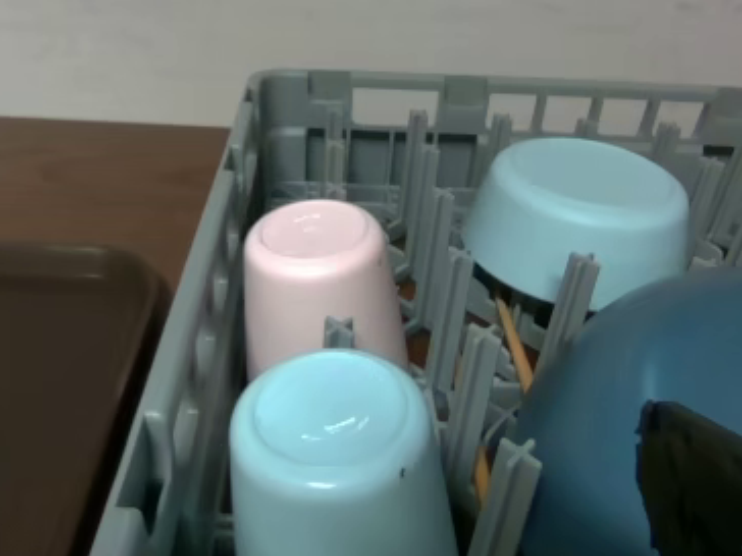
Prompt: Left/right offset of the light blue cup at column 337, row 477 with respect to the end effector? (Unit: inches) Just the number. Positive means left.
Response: -0.4

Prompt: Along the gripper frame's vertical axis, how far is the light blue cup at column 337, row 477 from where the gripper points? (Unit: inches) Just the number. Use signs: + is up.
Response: -2.2

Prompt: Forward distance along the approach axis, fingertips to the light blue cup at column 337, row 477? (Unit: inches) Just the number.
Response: 2.1

